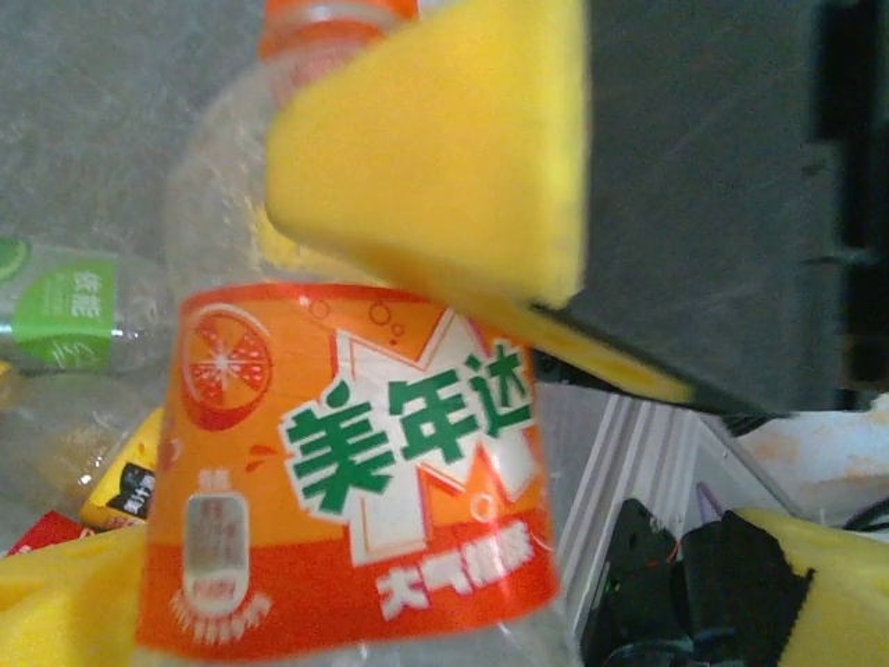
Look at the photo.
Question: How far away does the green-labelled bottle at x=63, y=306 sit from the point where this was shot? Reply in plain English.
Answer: I'd estimate 0.264 m.

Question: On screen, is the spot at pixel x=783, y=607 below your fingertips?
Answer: Yes.

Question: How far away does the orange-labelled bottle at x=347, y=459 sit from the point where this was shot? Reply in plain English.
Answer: I'd estimate 0.062 m.

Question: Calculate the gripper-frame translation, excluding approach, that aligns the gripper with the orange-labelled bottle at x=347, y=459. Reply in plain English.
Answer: Move 0.011 m to the left and 0.032 m up to align with the orange-labelled bottle at x=347, y=459.

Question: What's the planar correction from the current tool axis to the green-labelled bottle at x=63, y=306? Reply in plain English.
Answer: To center the green-labelled bottle at x=63, y=306 on the tool axis, the gripper moves 0.187 m to the left and 0.031 m down.

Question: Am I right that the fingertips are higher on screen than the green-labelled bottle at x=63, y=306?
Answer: No.

